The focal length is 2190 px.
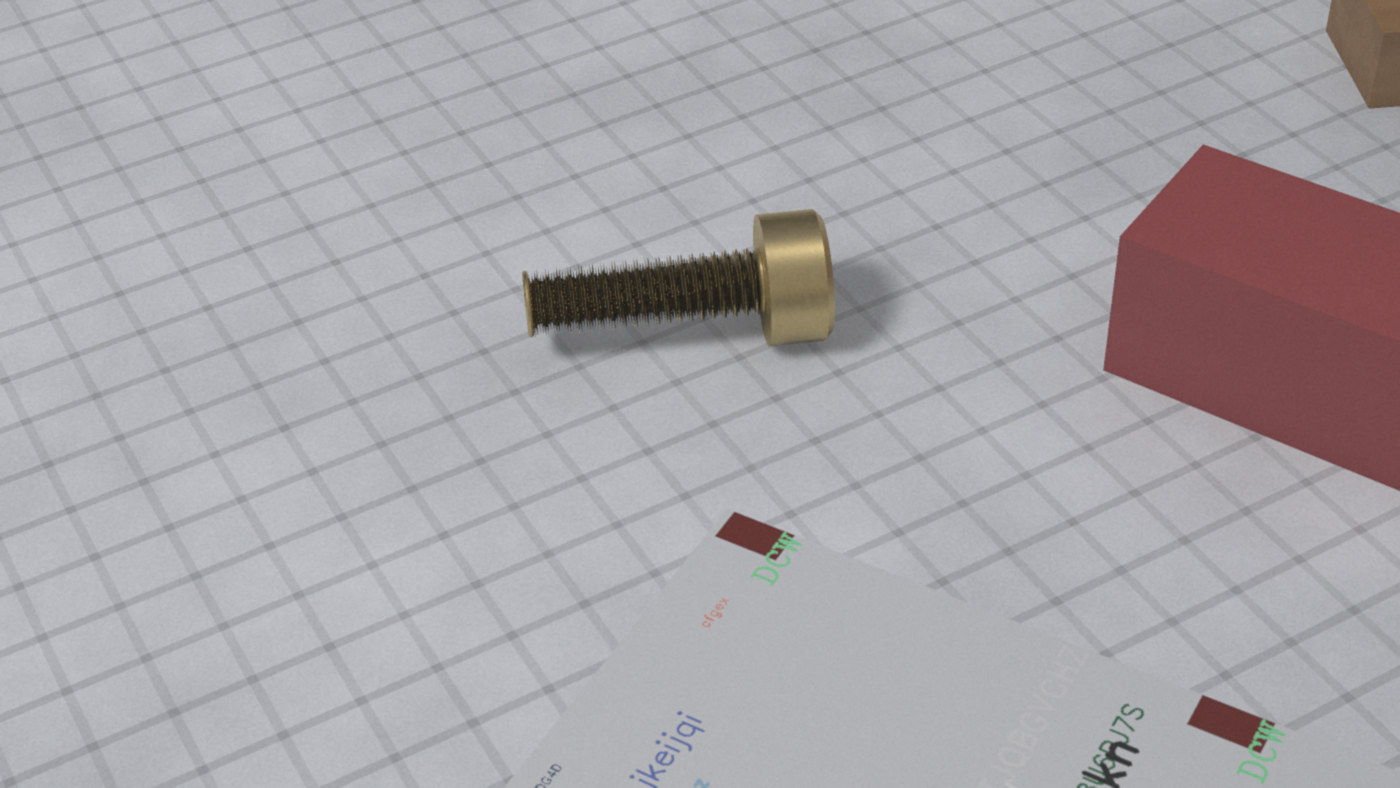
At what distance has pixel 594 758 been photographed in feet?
1.28

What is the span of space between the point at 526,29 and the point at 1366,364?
0.864 ft

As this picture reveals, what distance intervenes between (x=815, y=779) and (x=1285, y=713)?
3.96 inches

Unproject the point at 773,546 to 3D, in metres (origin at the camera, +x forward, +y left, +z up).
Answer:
(0.427, -0.014, -0.030)

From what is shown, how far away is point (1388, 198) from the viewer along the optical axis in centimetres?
54.2

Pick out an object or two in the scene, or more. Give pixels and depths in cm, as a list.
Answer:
- bolt (714, 284): 49.7 cm

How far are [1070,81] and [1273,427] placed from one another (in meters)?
0.14

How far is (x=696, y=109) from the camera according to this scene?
580 millimetres

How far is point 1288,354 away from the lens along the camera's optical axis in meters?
0.46

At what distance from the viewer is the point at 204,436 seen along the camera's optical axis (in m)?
0.49

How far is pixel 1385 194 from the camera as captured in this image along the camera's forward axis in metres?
0.54

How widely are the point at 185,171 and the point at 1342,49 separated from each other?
30.8cm

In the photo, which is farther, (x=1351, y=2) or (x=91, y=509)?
(x=1351, y=2)

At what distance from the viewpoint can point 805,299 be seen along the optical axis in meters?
0.49

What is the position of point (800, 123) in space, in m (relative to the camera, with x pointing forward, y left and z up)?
(0.574, -0.026, 0.071)

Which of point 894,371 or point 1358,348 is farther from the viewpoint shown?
point 894,371

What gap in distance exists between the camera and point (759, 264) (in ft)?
1.62
